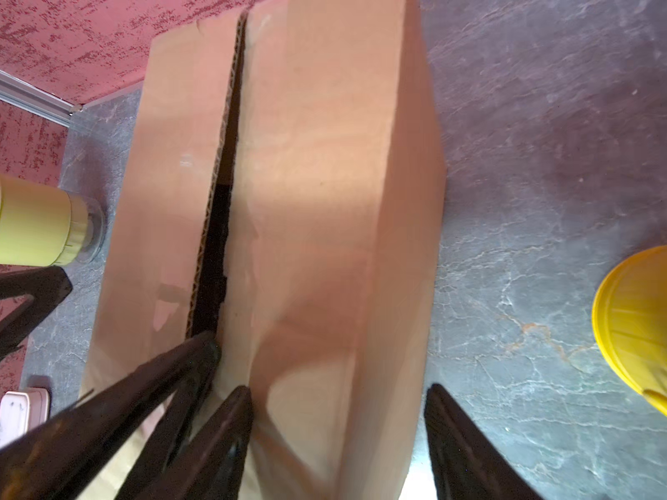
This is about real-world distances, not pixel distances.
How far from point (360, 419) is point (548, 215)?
195mm

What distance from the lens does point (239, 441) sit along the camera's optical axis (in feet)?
0.293

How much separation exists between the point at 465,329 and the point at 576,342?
0.215ft

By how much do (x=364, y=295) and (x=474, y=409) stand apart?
0.594ft

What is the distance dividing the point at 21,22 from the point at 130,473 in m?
0.600

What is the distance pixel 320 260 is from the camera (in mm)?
87

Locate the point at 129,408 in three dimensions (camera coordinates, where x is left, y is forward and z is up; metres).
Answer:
(0.053, 0.074, -0.038)

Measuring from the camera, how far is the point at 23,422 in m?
0.420

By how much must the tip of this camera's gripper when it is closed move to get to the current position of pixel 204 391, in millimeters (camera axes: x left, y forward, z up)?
(47, 9, 0)

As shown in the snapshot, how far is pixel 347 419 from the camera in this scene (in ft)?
0.258

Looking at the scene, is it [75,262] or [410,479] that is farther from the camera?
[75,262]

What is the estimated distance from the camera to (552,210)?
0.197m

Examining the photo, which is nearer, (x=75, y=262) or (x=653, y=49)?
(x=653, y=49)

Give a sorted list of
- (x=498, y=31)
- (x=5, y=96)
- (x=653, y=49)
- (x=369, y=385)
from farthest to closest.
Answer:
(x=5, y=96), (x=498, y=31), (x=653, y=49), (x=369, y=385)

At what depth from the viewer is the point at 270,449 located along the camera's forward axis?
0.287 feet

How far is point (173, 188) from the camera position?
119mm

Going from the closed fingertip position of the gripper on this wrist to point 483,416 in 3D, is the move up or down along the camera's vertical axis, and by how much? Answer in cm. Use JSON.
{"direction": "down", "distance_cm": 6.2}

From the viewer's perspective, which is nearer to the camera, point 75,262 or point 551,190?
point 551,190

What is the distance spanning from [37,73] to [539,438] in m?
0.833

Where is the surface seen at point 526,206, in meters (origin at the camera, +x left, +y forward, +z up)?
(-0.141, 0.204, 0.030)

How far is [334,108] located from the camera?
0.090 m

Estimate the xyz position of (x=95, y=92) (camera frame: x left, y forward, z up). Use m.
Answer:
(0.457, 0.535, 0.284)

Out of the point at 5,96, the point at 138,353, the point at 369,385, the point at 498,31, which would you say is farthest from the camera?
the point at 5,96

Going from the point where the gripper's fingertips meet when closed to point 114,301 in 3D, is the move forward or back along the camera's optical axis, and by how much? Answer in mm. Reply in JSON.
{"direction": "forward", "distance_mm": 35}

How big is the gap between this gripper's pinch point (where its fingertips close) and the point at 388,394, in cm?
2.8

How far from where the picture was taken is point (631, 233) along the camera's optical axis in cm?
17.7

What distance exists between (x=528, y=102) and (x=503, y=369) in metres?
0.187
